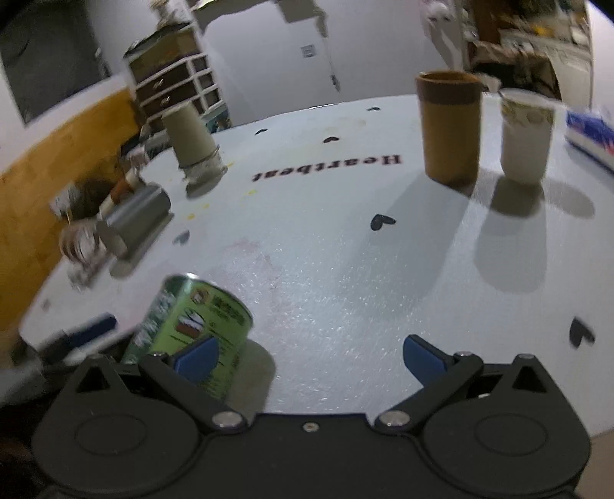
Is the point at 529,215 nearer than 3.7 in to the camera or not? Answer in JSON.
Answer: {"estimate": false}
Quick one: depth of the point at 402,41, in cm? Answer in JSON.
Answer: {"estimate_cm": 84.9}
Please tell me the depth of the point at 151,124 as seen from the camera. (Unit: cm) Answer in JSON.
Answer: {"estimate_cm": 107.5}
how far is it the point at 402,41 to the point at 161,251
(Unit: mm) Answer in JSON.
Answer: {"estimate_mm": 1172}
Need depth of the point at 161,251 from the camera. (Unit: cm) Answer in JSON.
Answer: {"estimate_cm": 34.0}
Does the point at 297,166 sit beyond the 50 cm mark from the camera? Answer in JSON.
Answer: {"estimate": false}
